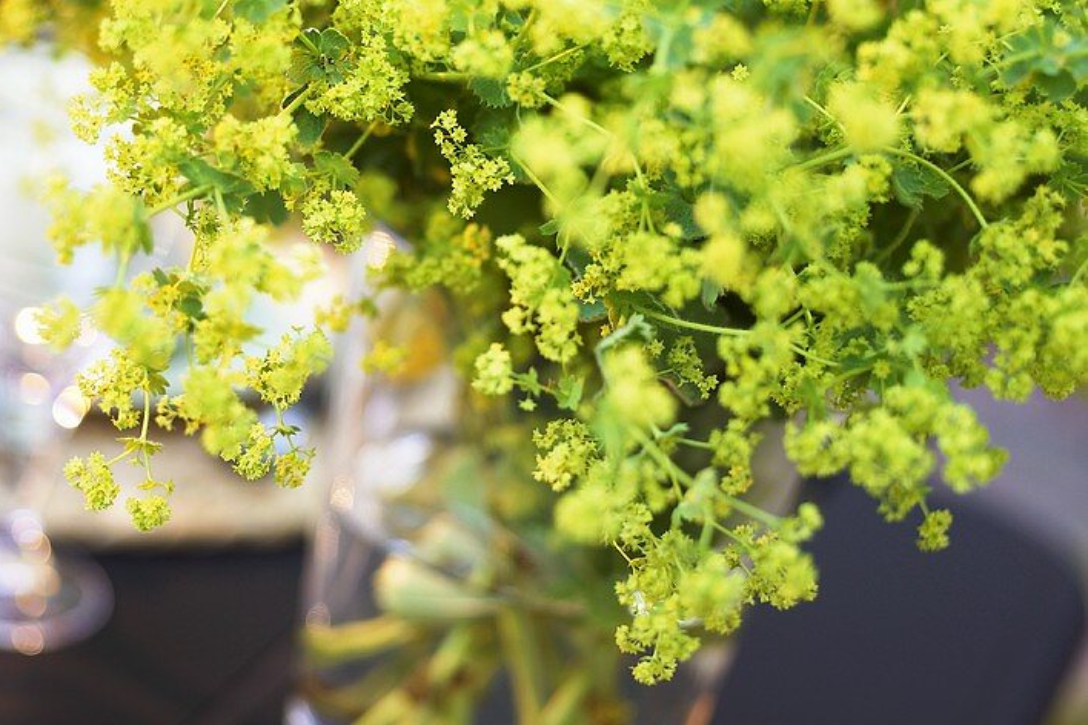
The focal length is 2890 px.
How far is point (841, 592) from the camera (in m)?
1.03
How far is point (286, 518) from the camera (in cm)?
93.8
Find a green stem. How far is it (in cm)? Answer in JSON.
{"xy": [524, 722], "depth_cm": 77.3}
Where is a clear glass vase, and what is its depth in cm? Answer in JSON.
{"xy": [469, 676], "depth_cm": 77.7}
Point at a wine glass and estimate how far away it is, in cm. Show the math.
Pixel: (6, 352)
Endpoints: (2, 645), (17, 48)
Span in pixels = √((17 − 2)² + (645 − 48)²) = 597 px
Actual span ≈ 17.7 cm
Depth = focal length × actual span / span in pixels = 2890 × 17.7 / 597 = 85.7 cm
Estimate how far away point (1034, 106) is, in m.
0.63
